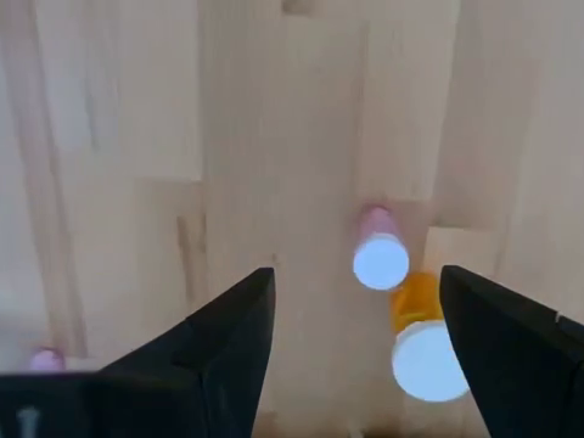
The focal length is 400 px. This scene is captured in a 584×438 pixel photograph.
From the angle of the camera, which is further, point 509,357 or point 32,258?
point 32,258

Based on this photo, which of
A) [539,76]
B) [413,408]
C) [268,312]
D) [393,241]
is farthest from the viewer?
[413,408]

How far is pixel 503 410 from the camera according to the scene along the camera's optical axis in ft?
0.250

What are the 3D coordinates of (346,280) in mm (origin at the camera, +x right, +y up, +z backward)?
(36, -40, -255)

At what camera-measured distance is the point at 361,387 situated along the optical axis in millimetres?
280

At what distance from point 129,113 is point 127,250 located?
0.299 feet

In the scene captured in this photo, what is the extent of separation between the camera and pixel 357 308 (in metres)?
0.260

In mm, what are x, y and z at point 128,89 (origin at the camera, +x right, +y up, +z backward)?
(-96, 77, -239)

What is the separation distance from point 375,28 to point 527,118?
97 millimetres

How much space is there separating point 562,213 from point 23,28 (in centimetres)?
33.3

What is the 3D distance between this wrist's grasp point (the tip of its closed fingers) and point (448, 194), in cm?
14.1

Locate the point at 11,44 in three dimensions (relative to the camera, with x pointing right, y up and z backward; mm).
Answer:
(-164, 103, -244)

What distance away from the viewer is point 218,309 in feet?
0.259

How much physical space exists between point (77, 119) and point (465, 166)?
0.236 metres

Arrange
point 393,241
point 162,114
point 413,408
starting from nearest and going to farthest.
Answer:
1. point 393,241
2. point 162,114
3. point 413,408

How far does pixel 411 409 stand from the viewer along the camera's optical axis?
27.9 centimetres

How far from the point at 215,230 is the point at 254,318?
0.183 m

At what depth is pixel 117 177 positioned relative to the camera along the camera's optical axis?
0.851ft

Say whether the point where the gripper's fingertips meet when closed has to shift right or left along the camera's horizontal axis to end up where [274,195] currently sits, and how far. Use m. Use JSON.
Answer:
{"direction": "left", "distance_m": 0.031}

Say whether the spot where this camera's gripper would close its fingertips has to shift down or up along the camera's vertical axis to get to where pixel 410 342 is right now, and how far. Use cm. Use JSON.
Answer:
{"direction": "down", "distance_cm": 4.3}

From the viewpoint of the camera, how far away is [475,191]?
0.222 metres

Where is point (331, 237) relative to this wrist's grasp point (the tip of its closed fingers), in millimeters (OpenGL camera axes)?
(5, 6, -139)

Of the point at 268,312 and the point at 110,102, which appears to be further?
the point at 110,102

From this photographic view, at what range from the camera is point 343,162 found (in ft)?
0.755

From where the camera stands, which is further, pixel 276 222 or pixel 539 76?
pixel 276 222

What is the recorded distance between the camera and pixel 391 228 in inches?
8.03

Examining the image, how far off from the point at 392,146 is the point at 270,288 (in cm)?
15.4
